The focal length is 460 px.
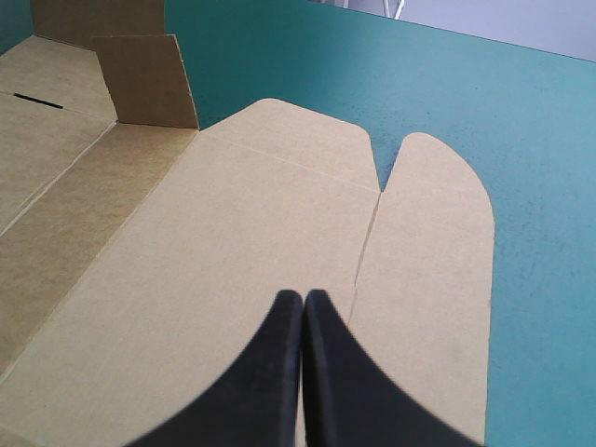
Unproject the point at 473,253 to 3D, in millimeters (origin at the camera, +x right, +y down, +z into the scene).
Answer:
(146, 43, 382)

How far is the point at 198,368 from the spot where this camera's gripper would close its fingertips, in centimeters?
17.5

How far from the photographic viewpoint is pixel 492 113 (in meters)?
0.525

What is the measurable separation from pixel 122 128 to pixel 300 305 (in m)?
0.359

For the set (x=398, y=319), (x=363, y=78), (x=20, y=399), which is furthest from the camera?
(x=363, y=78)

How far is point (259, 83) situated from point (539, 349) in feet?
1.262

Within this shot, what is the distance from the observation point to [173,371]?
0.270m

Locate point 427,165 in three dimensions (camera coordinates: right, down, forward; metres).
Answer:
(0.129, -0.036, 0.455)

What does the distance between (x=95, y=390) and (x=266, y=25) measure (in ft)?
1.699

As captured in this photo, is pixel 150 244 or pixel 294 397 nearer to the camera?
pixel 294 397

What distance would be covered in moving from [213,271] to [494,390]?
0.666ft

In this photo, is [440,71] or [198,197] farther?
[440,71]

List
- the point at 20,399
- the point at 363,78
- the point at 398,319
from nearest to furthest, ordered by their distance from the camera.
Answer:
the point at 20,399, the point at 398,319, the point at 363,78

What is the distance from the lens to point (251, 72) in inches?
21.66

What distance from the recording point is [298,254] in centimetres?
34.7

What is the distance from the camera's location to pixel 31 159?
37.5cm

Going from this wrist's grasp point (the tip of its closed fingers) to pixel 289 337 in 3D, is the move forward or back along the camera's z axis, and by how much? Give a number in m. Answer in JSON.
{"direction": "back", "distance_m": 0.030}

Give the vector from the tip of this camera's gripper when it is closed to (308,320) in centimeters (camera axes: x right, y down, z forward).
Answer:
(0.1, -0.6, -2.2)

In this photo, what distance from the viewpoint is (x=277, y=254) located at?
0.343 metres

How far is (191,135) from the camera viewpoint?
0.427 meters

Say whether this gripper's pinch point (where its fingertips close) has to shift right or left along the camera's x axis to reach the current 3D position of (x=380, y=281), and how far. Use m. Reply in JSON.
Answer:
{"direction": "right", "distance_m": 0.062}

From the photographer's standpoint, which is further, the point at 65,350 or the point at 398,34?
the point at 398,34

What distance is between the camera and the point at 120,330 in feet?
0.933

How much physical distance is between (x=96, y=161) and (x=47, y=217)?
0.067 metres

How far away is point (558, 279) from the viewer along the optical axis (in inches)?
14.56

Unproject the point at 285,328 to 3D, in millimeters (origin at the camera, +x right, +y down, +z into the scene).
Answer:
(-2, 26, 96)
